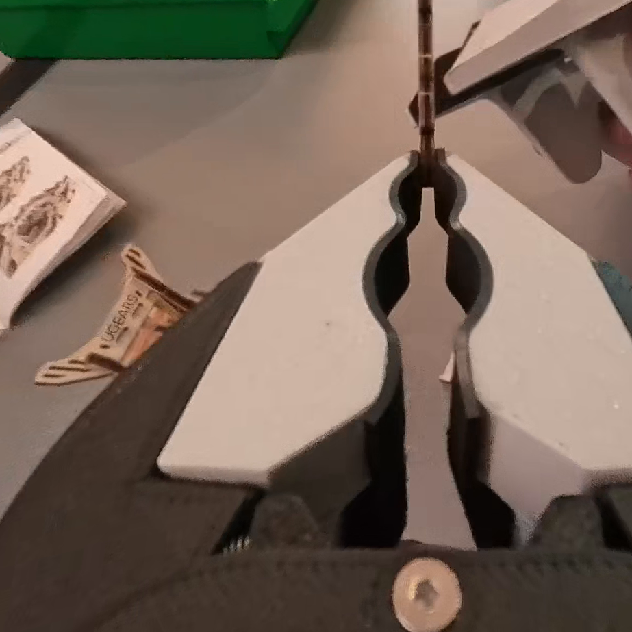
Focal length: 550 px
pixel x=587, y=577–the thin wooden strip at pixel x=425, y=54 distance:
117 millimetres.
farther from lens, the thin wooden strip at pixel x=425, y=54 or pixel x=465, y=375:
The thin wooden strip at pixel x=425, y=54.
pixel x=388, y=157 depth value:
312 millimetres.
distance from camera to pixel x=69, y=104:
442 millimetres.
